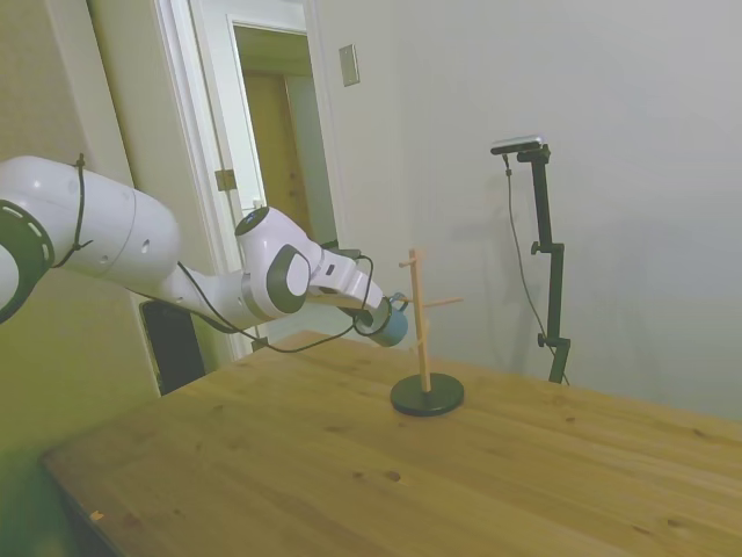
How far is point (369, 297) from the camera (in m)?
0.792
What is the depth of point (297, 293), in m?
0.695
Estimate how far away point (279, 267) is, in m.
0.679
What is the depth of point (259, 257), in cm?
68.6
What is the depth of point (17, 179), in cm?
42.5
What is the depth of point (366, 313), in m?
0.919
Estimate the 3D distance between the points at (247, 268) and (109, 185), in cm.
23.6
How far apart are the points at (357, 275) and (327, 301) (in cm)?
11.8
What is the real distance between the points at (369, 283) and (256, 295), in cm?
20.6
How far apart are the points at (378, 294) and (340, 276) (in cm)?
8.4
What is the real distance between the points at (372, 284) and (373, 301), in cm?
2.9
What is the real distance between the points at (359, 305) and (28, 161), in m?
0.521
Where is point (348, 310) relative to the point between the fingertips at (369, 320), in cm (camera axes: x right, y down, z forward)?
-4.1, -2.5, -4.7
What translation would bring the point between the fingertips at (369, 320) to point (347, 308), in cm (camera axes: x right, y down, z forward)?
-4.3, -3.0, -5.7
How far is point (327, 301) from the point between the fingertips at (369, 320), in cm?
11.6
